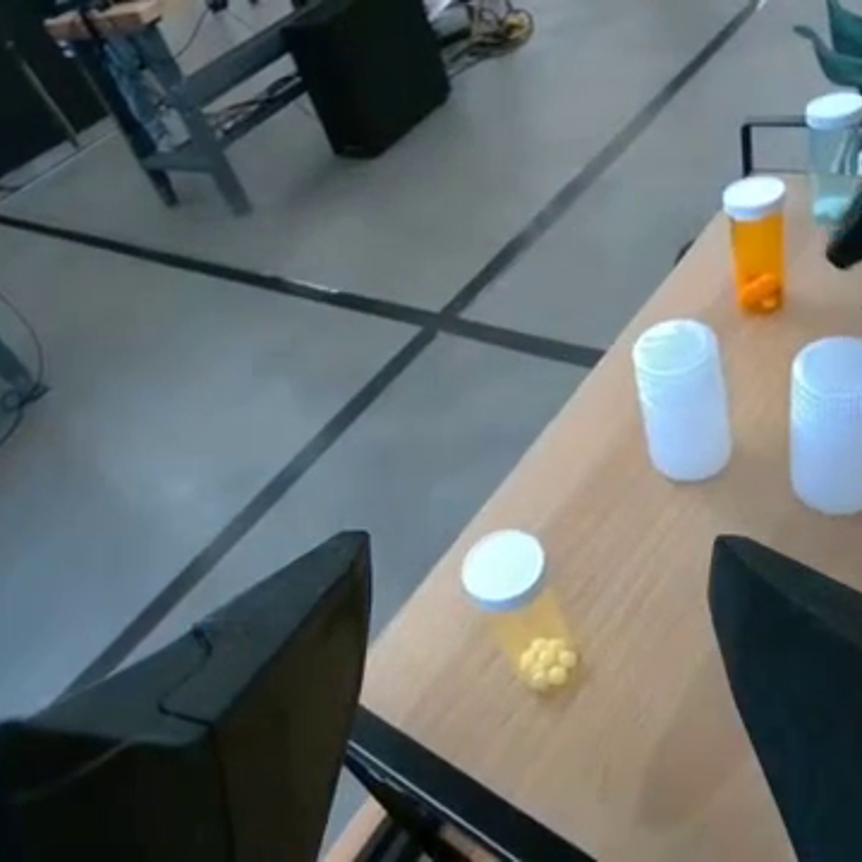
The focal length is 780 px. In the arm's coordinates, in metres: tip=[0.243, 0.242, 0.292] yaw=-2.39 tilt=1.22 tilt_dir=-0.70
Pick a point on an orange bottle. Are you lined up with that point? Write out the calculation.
Orange bottle: pixel (755, 245)
Spot straight below the gripper: below the image
Offset right in the image ≈ 0.084 m
Offset up in the image ≈ 0.262 m
Image right, in the arm's axes = (cos(yaw), sin(yaw)) = (cos(-2.39), sin(-2.39)) = (-0.731, -0.683)
Image up, in the arm's axes = (-sin(yaw), cos(yaw)) = (0.683, -0.731)
Move = offset right × image right + offset up × image up = 0.084 × (-0.731, -0.683) + 0.262 × (0.683, -0.731) = (0.118, -0.249) m
Target = tip + move = (0.243, 0.242) + (0.118, -0.249) = (0.361, -0.007) m
Length of the move = √(0.118² + (-0.249)²) = 0.276 m
Lined up (within 0.02 m)? 0.276 ≥ 0.02, so no
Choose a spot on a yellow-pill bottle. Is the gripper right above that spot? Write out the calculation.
Yellow-pill bottle: pixel (518, 609)
Spot straight below the gripper: below the image
Offset right in the image ≈ -0.033 m
Offset up in the image ≈ 0.075 m
Image right, in the arm's axes = (cos(yaw), sin(yaw)) = (cos(-2.39), sin(-2.39)) = (-0.731, -0.683)
Image up, in the arm's axes = (-sin(yaw), cos(yaw)) = (0.683, -0.731)
Move = offset right × image right + offset up × image up = -0.033 × (-0.731, -0.683) + 0.075 × (0.683, -0.731) = (0.075, -0.032) m
Target = tip + move = (0.243, 0.242) + (0.075, -0.032) = (0.318, 0.210) m
Length of the move = √(0.075² + (-0.032)²) = 0.082 m
Lined up (within 0.02 m)? 0.082 ≥ 0.02, so no
